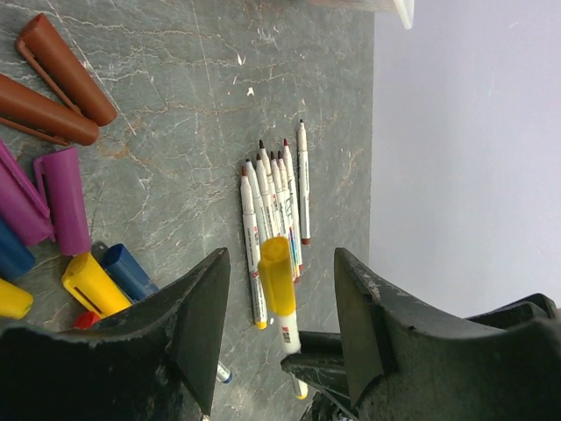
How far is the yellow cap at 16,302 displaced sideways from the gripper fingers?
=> 89 mm to the left.
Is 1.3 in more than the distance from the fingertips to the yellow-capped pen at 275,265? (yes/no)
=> Yes.
